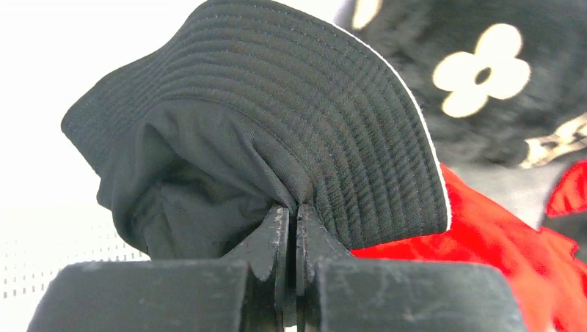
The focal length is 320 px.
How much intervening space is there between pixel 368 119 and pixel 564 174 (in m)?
0.736

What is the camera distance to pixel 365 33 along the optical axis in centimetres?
42.7

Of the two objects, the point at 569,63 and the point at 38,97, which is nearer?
the point at 569,63

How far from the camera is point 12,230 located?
405mm

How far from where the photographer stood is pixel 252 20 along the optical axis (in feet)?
0.511

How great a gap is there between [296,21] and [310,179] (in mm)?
75

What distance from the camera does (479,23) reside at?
0.357 meters

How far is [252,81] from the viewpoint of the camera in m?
0.147

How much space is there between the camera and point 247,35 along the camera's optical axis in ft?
0.507

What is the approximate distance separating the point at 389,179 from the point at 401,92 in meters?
0.039

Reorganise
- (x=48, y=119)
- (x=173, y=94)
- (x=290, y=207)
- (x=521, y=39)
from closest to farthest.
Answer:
(x=290, y=207) < (x=173, y=94) < (x=521, y=39) < (x=48, y=119)

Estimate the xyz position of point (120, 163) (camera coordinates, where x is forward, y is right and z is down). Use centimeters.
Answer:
(17.1, -9.4, -0.1)

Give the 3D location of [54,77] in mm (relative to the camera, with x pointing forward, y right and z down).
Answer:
(449, -339, -126)

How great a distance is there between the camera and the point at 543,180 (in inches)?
25.15

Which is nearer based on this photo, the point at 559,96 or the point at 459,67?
the point at 459,67

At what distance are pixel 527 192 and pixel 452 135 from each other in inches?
12.01

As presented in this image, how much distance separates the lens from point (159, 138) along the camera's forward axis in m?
0.157

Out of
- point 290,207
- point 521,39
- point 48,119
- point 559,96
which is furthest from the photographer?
point 48,119

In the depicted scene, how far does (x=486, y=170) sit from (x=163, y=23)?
0.614 metres

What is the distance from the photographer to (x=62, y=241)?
16.27 inches

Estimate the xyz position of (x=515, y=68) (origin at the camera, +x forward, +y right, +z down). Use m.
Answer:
(0.379, 0.268, -0.118)

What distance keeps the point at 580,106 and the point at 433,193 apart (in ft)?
1.532

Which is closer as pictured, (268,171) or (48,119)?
(268,171)
